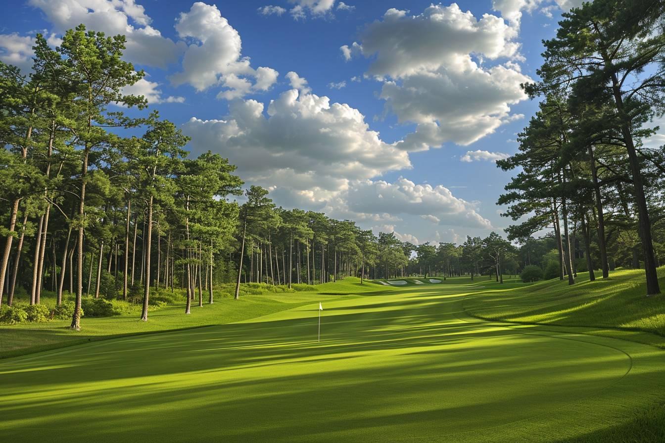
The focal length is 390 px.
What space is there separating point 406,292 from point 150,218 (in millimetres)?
43248

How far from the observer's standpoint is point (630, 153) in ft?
66.1

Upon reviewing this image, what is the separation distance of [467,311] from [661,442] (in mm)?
22916

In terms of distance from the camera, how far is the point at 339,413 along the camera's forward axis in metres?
5.60

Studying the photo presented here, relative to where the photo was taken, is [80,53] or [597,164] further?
[597,164]

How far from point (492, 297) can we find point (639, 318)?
22387mm

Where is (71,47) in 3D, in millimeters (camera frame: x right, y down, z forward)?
(-15645, -10445, 23391)

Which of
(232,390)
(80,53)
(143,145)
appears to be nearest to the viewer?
(232,390)

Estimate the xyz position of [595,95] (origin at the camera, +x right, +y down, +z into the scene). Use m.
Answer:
(13.87, -6.63, 20.50)

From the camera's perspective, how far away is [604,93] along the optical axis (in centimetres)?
2062

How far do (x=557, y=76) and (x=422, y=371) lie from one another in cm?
2189

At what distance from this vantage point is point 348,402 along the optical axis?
20.2 ft

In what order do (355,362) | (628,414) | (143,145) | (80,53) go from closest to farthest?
(628,414) < (355,362) < (80,53) < (143,145)

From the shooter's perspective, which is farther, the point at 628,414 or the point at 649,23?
the point at 649,23

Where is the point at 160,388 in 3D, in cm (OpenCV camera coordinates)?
(-348, 337, 786)

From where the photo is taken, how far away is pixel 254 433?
4910 millimetres

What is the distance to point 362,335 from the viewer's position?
17.1 metres

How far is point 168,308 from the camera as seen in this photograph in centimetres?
3828

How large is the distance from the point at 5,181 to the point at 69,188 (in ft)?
45.8

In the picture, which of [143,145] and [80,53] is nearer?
[80,53]

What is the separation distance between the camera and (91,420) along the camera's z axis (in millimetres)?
5738

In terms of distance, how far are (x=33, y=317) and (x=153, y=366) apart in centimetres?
2127

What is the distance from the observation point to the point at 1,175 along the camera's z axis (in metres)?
23.6
